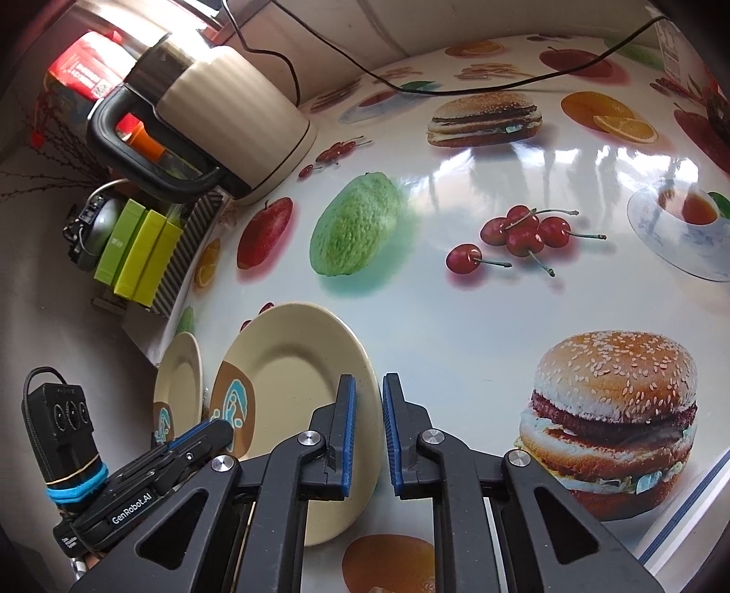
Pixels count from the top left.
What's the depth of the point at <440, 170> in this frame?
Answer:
That's 16.6 cm.
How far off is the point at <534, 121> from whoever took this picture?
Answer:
13.8 cm, roughly.
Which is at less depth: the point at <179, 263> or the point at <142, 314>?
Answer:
The closer one is the point at <179, 263>.
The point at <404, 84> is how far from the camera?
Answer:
About 24.1 cm from the camera.
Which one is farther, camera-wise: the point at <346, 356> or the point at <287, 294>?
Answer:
The point at <287, 294> lies farther out.
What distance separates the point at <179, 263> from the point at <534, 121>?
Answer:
It's about 47.3 cm.
